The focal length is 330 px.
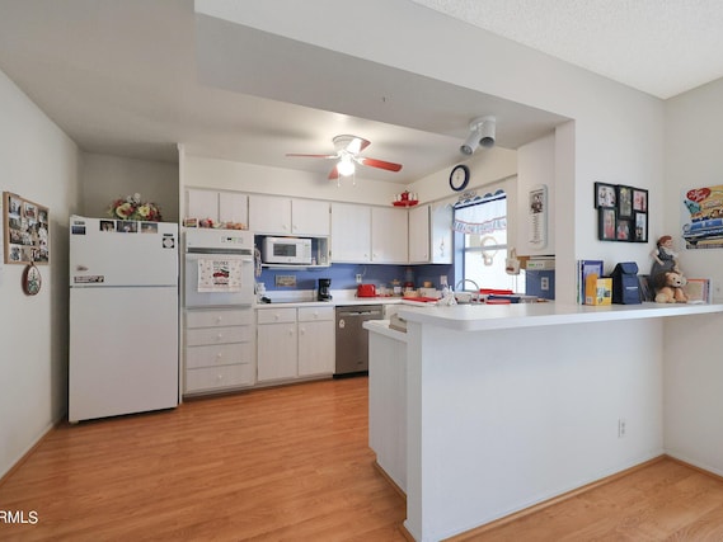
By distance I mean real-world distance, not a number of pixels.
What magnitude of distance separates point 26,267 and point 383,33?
2.78m

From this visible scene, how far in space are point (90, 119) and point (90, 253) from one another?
111 centimetres

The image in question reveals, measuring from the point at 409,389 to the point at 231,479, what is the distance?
1.32m

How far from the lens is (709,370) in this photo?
2.10 m

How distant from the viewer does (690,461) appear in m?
2.17

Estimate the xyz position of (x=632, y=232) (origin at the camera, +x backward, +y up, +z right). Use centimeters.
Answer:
(-215, 25, 173)

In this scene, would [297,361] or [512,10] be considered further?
[297,361]

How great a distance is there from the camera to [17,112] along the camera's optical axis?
215 centimetres

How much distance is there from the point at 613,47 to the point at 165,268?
11.8 ft

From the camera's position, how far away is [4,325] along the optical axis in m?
1.98

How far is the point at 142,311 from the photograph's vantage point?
9.52ft

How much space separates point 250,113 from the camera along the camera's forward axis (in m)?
2.54

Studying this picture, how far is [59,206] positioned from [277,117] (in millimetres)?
2105

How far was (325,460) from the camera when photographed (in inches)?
86.2

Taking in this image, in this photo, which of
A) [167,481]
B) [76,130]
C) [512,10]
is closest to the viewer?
[512,10]

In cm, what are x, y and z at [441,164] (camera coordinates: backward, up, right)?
(-383, 124, 92)

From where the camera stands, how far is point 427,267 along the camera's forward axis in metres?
4.75

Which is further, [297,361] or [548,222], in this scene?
[297,361]

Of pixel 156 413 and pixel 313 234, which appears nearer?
pixel 156 413

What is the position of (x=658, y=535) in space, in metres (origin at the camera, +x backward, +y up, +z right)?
(-1.60, -1.26, 1.41)

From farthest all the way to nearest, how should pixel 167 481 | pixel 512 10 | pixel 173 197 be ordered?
pixel 173 197 > pixel 167 481 > pixel 512 10

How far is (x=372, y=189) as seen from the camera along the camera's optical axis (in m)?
4.40

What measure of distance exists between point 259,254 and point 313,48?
2.82m
